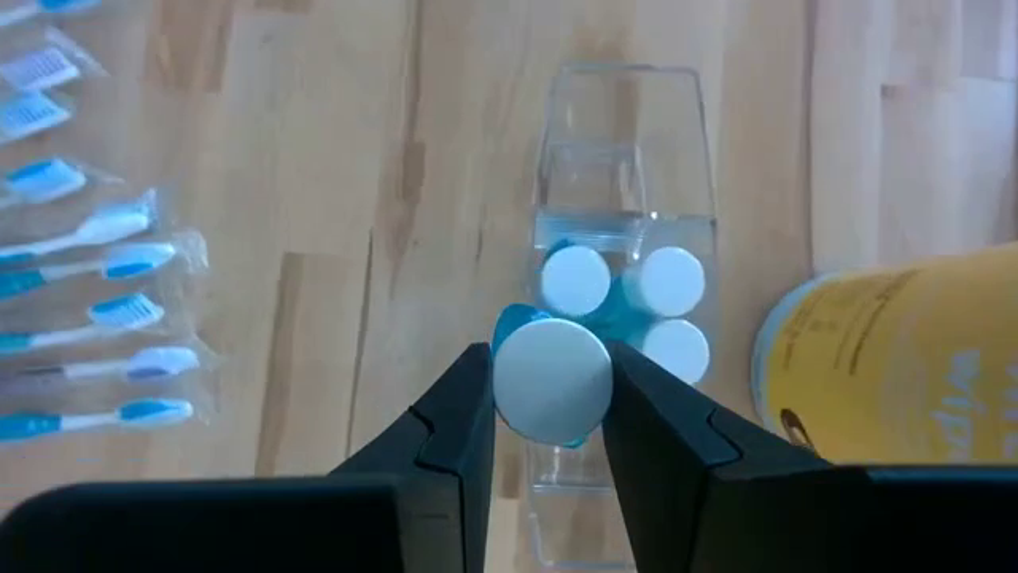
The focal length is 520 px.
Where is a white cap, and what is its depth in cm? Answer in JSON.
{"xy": [552, 360], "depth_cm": 9.2}
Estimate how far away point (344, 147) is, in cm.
26.6
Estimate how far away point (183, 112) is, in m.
0.266
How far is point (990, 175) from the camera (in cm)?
26.9
